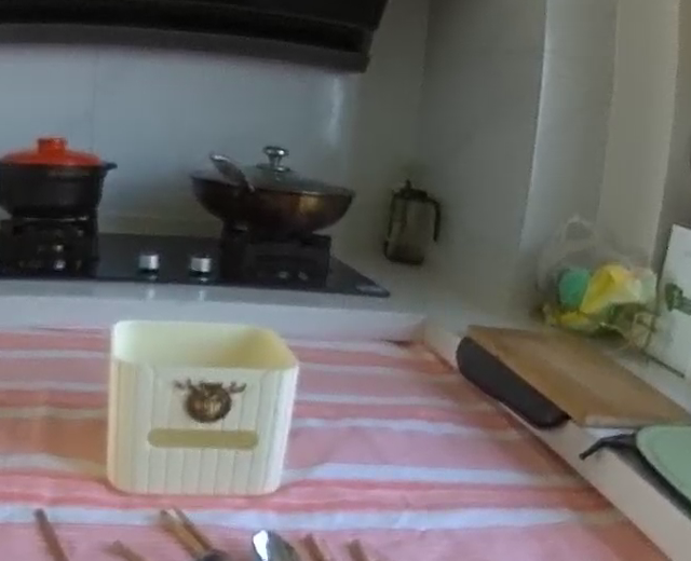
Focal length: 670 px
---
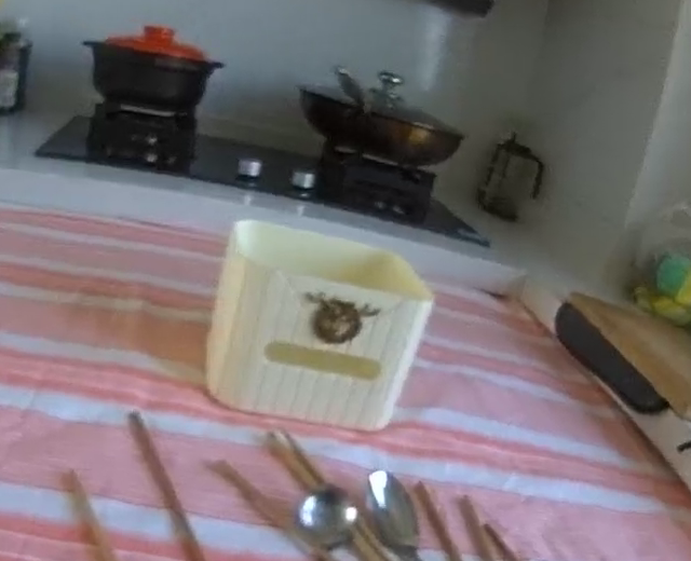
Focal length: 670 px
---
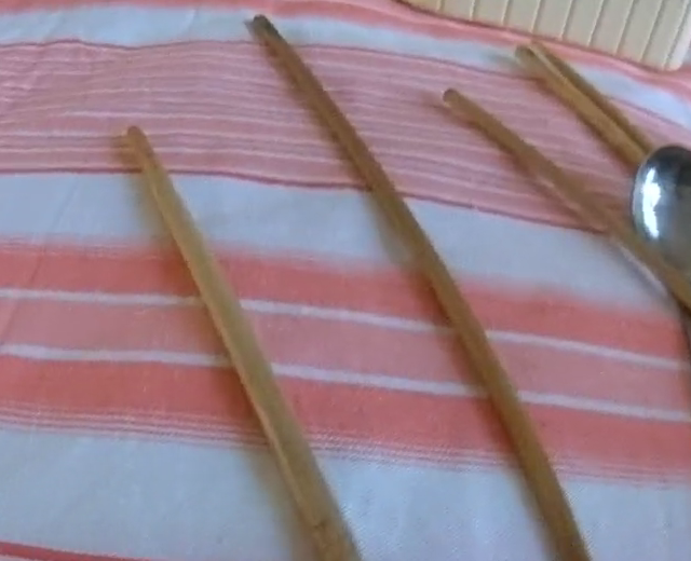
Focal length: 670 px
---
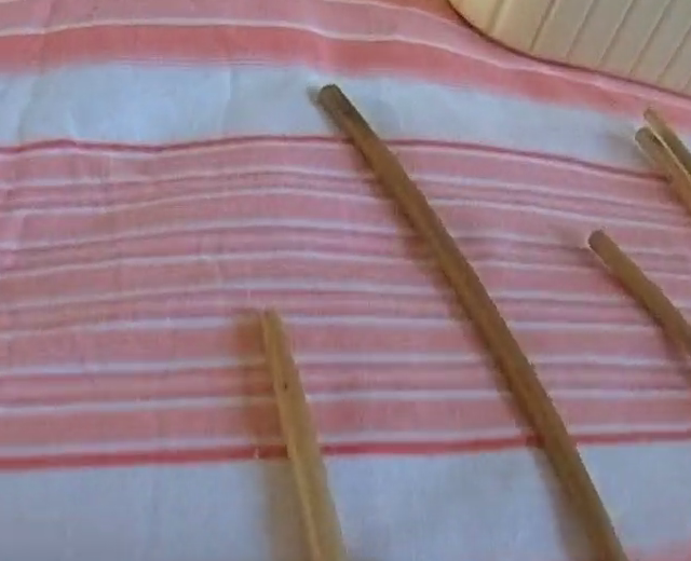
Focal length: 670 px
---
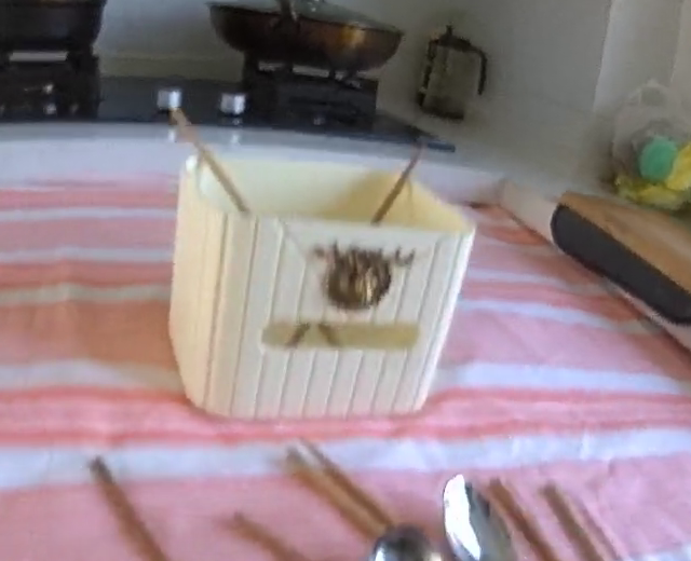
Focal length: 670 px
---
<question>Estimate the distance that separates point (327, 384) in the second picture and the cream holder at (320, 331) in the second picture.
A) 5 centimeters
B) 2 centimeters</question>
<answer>A)</answer>
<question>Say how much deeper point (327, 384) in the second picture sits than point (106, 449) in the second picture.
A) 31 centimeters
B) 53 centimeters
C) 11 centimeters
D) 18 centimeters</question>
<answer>C)</answer>
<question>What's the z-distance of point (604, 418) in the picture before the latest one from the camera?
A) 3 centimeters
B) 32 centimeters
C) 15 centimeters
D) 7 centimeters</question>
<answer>C)</answer>
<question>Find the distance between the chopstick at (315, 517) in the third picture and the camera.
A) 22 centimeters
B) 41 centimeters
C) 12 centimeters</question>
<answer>C)</answer>
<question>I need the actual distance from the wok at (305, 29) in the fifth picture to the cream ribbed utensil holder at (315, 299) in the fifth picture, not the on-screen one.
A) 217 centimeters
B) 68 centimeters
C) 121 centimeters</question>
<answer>B)</answer>
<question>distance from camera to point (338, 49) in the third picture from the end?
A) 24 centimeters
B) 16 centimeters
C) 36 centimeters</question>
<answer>A)</answer>
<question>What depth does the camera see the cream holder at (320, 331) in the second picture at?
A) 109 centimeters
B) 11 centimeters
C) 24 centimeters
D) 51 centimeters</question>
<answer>D)</answer>
